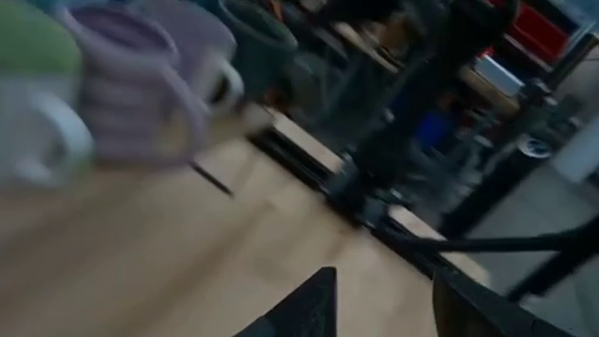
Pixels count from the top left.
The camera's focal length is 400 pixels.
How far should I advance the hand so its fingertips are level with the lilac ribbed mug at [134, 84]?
0.219 metres

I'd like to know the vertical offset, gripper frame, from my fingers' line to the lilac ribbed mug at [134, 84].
up: 0.049 metres

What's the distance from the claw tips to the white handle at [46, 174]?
0.253 metres

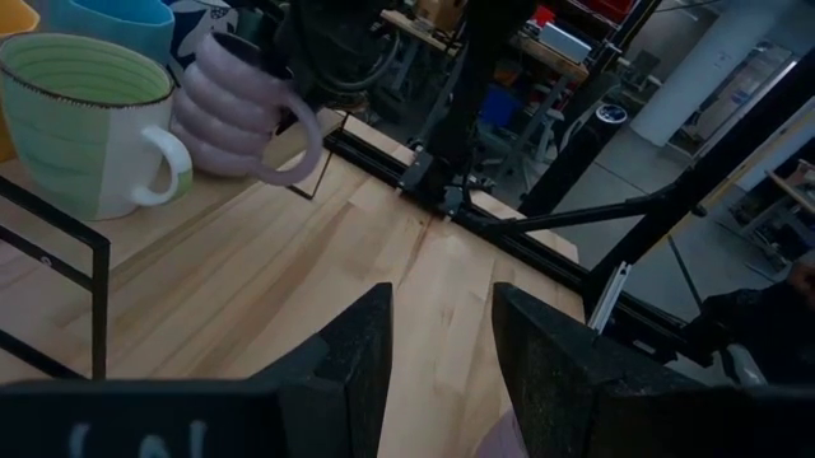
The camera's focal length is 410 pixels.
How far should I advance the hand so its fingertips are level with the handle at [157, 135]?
0.165 metres

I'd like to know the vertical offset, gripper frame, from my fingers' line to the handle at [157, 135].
up: 0.025 metres

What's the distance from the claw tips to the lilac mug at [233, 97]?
0.288 metres

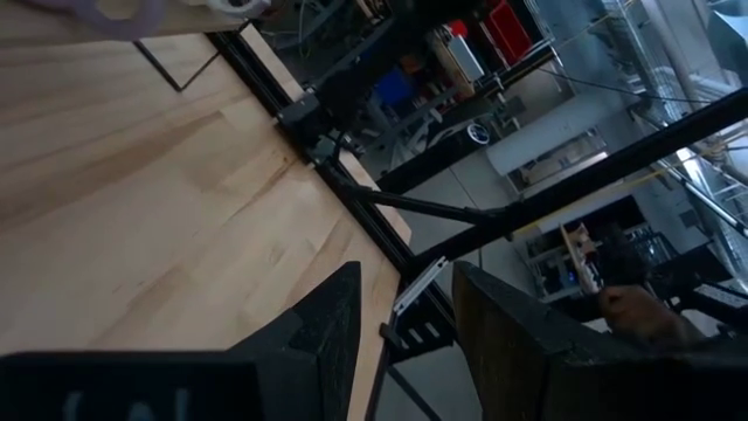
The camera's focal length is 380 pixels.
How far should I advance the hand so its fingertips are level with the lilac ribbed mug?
0.208 metres

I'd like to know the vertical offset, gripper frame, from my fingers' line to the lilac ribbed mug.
up: 0.089 metres

